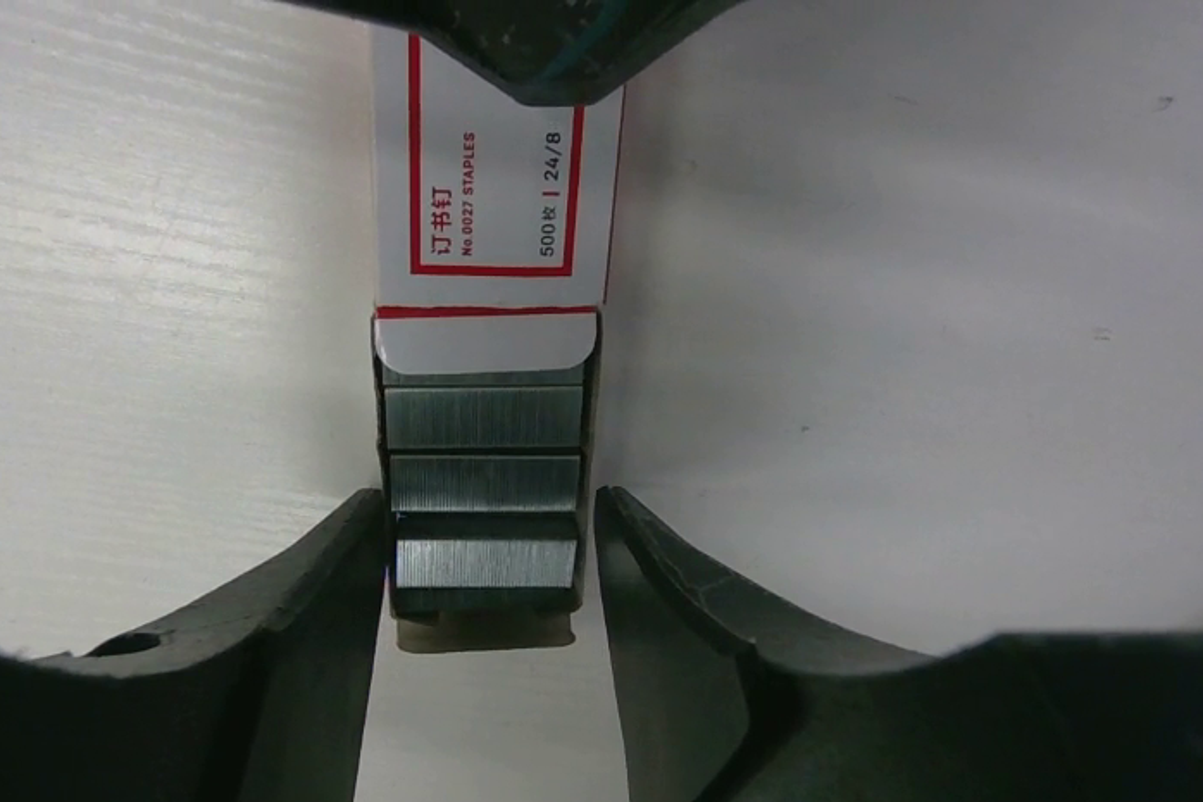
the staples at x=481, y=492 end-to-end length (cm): 3.4
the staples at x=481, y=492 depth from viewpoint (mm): 136
